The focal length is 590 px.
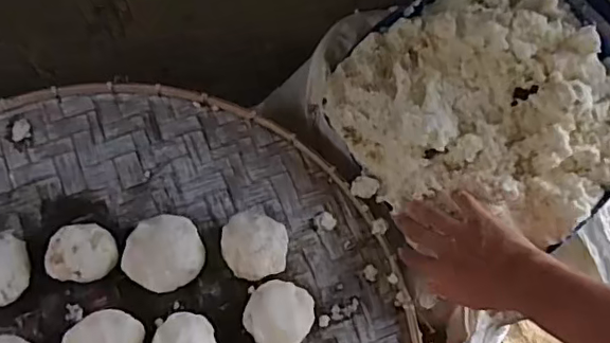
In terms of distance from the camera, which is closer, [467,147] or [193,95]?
[467,147]

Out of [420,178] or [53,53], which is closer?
[420,178]

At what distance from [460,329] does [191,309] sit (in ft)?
1.14

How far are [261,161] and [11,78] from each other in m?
0.44

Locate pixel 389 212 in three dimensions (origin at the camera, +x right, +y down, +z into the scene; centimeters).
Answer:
(10.1, 4.9, 71.3)

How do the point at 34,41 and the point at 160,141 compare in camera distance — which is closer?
the point at 160,141

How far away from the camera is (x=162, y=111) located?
0.76m

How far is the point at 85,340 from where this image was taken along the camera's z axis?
60.3cm

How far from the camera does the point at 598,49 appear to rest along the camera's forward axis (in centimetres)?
65.1

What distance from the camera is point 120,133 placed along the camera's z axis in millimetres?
743

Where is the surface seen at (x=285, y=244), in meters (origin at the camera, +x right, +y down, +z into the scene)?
(-0.022, 0.081, 0.665)

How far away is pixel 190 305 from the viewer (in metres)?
0.66

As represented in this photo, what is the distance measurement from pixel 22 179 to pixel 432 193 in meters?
0.49

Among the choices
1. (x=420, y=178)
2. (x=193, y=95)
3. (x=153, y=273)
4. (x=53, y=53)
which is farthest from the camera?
(x=53, y=53)

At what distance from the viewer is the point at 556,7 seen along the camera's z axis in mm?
680

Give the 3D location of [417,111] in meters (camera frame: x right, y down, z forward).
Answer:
(0.129, -0.069, 0.681)

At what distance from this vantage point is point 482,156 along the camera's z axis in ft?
2.19

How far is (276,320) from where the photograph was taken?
2.007 ft

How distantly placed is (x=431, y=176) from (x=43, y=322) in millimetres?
462

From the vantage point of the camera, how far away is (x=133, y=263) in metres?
0.63

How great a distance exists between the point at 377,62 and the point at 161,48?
315mm

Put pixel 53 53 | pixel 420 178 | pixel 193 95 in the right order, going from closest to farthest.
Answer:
pixel 420 178, pixel 193 95, pixel 53 53

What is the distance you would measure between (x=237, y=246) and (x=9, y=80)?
0.51 m
